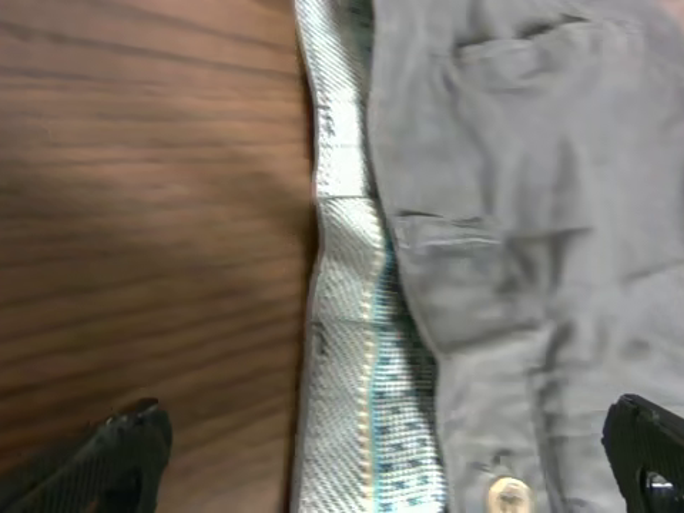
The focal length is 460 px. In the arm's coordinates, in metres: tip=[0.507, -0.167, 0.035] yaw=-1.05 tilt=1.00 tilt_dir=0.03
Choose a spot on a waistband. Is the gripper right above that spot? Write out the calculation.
Waistband: pixel (358, 355)
Spot straight below the gripper: (301, 424)
Offset right in the picture ≈ 0.015 m
Offset up in the picture ≈ 0.019 m
Picture right, in the arm's axes = (cos(yaw), sin(yaw)) = (cos(-1.05), sin(-1.05)) = (0.498, -0.867)
Picture up, in the arm's axes = (-sin(yaw), cos(yaw)) = (0.867, 0.498)
Move = offset right · picture right + offset up · picture up = 0.015 · (0.498, -0.867) + 0.019 · (0.867, 0.498) = (0.024, -0.004) m
Target = tip + move = (0.507, -0.167) + (0.024, -0.004) = (0.531, -0.171) m
Length of the move = √(0.024² + (-0.004)²) = 0.024 m
Lined up (within 0.02 m)? 0.024 ≥ 0.02, so no
